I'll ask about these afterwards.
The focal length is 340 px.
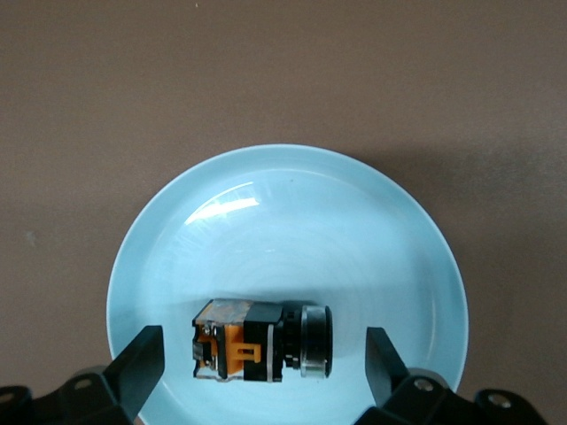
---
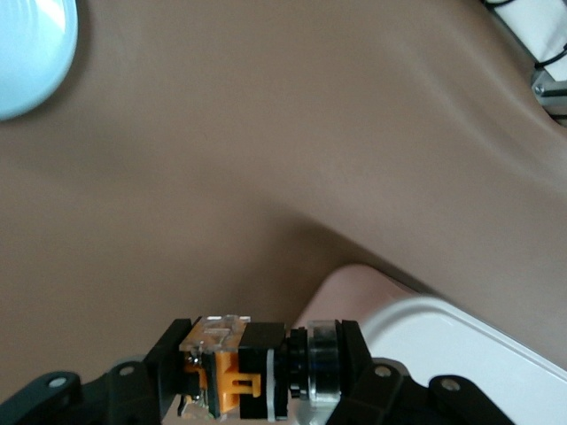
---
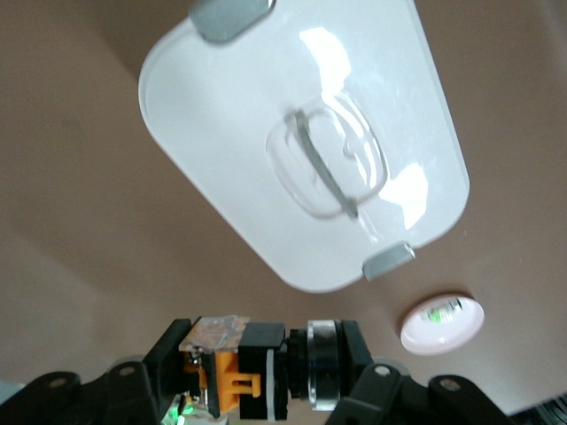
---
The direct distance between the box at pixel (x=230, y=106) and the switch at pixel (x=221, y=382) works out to 224 mm.
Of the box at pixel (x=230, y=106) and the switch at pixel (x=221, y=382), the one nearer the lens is the switch.
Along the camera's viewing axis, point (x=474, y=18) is 415 mm out.
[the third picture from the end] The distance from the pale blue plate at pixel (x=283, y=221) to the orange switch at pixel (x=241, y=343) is 64 mm.
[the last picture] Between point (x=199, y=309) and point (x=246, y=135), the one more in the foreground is point (x=246, y=135).
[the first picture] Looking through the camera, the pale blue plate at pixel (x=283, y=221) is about 182 mm away.
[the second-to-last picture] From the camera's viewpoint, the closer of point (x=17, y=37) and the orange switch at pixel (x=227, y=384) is the orange switch at pixel (x=227, y=384).
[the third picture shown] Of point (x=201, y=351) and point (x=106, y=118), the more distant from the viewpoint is point (x=106, y=118).
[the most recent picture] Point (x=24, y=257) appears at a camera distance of 522 mm.
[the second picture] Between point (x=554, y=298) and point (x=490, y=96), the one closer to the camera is point (x=490, y=96).
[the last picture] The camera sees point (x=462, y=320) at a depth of 742 mm.
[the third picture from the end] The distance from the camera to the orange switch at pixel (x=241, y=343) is 159 mm.
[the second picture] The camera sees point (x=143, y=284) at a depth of 379 mm.
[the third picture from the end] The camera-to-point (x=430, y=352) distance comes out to 177 mm.
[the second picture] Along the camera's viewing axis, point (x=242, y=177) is 372 mm out.
